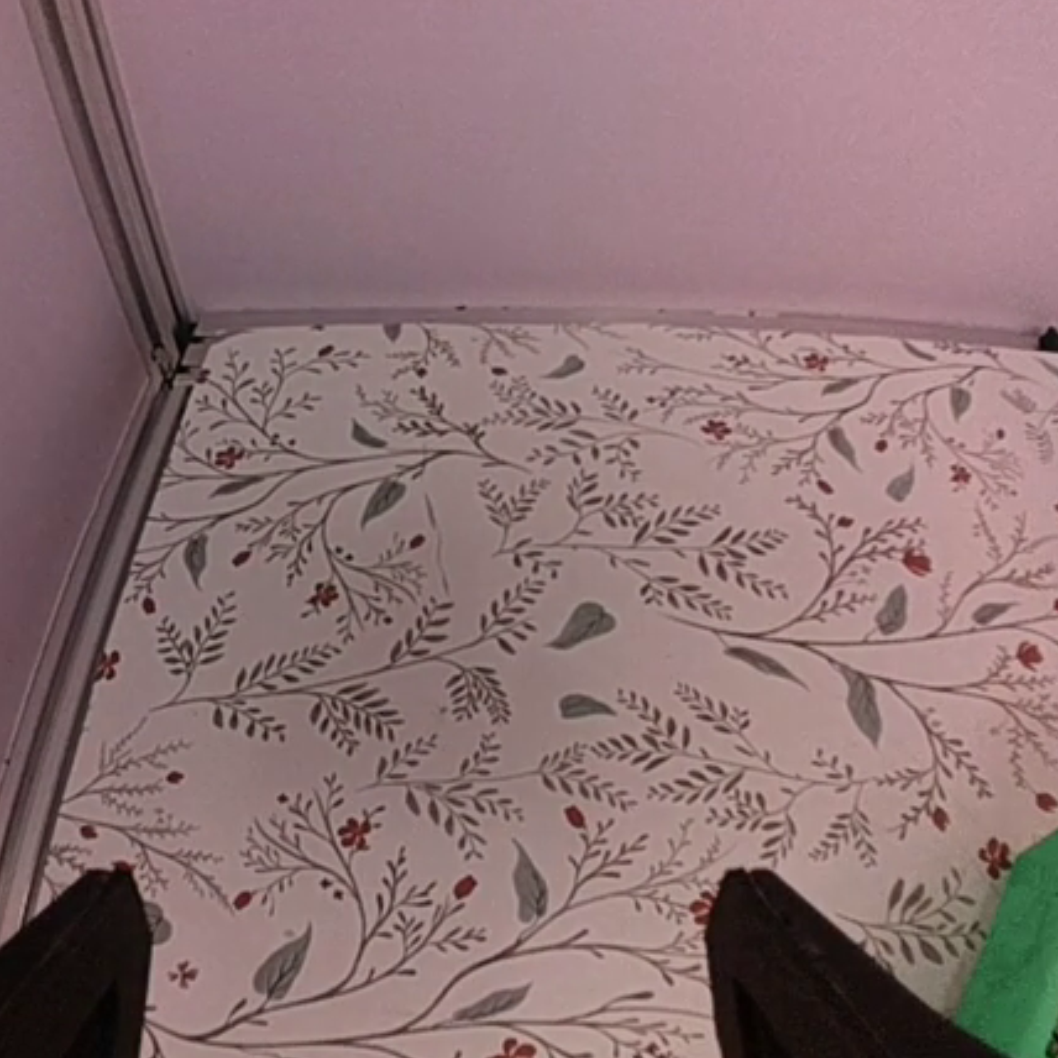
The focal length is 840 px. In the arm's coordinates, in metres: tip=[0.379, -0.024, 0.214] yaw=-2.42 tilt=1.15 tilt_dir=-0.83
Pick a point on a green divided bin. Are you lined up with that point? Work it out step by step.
Green divided bin: pixel (1039, 962)
Where the gripper would land if it went straight down: (461, 1030)
Gap right in the image ~ 0.184 m
Gap up in the image ~ -0.012 m (measured parallel to the ground, though from here the point appears above the landing spot)
Image right, in the arm's axes = (cos(yaw), sin(yaw)) = (cos(-2.42), sin(-2.42)) = (-0.751, -0.661)
Image up, in the arm's axes = (-sin(yaw), cos(yaw)) = (0.661, -0.751)
Move = gap right * image right + gap up * image up = 0.184 * (-0.751, -0.661) + (-0.012) * (0.661, -0.751) = (-0.146, -0.113) m
Goal = tip + move = (0.379, -0.024) + (-0.146, -0.113) = (0.233, -0.137) m
Distance to move = sqrt((-0.146)**2 + (-0.113)**2) = 0.185 m
Lined up (within 0.02 m)? 0.185 >= 0.02, so no
